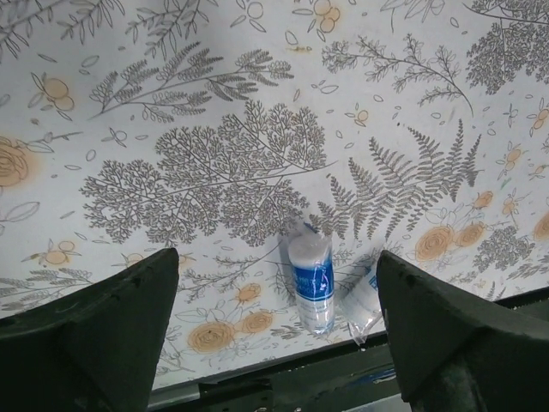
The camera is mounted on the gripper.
distance from camera to pixel column 436, row 366 in centimeters?
Seen from the camera, pixel column 436, row 366 lies at a depth of 9.0 centimeters.
What depth would a depth sensor at the camera report for pixel column 46, row 354 in centimeters?
Relative to the camera, pixel column 46, row 354 sits at a depth of 6.7 centimeters.
Camera-to-pixel column 320, row 363 range in centimeters?
The depth of pixel column 320, row 363 is 38.6 centimeters.
Pixel column 363, row 342 vs pixel column 20, row 64: how much deeper into the scene is the first in centimeters?
The camera's distance to pixel column 363, row 342 is greater than its distance to pixel column 20, row 64 by 22.2 centimeters.
Looking at this photo, what's the depth of pixel column 461, row 57 in centimeters?
Pixel column 461, row 57 is at a depth of 23.9 centimeters.
How far do you reckon pixel column 363, row 342 is from pixel column 436, row 366 in centimeters?
The vector from pixel column 363, row 342 to pixel column 436, row 366 has a length of 32.7 centimeters.
Calculate the distance from pixel column 46, row 354 to pixel column 461, row 57. Measure in centimeters.
From pixel column 46, row 354 to pixel column 461, row 57 it is 26.8 centimeters.
Please report the distance between the lens and pixel column 45, row 130. Measure in centimeters.
Measured from the camera, pixel column 45, row 130 is 19.1 centimeters away.
